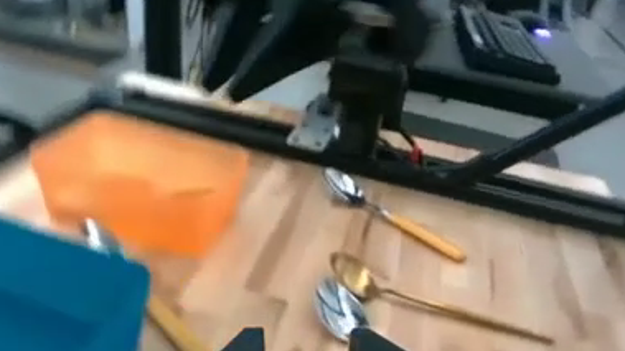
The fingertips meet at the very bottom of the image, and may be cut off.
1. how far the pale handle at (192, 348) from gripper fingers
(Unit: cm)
30.2 centimetres.
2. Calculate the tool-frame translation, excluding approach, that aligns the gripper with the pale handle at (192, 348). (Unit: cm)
Left 6.2 centimetres, then down 14.6 centimetres.
